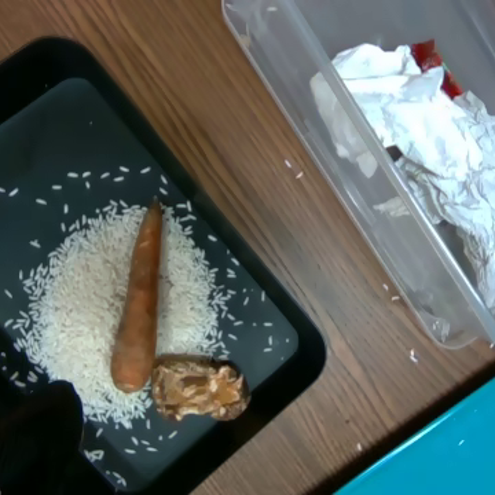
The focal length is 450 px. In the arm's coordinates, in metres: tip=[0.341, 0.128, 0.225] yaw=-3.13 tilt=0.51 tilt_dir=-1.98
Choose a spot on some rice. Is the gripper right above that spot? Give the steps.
Rice: pixel (76, 286)
Going straight down, the gripper lands at: (222, 299)
Offset right in the picture ≈ -0.098 m
Offset up in the picture ≈ 0.010 m
Picture right, in the arm's axes = (cos(yaw), sin(yaw)) = (cos(-3.13), sin(-3.13)) = (-1.000, -0.012)
Picture up, in the arm's axes = (-sin(yaw), cos(yaw)) = (0.012, -1.000)
Move = offset right · picture right + offset up · picture up = -0.098 · (-1.000, -0.012) + 0.010 · (0.012, -1.000) = (0.098, -0.009) m
Goal = tip + move = (0.341, 0.128) + (0.098, -0.009) = (0.439, 0.119) m
Length of the move = √(0.098² + (-0.009)²) = 0.098 m
Lined up (within 0.02 m)? 0.098 ≥ 0.02, so no
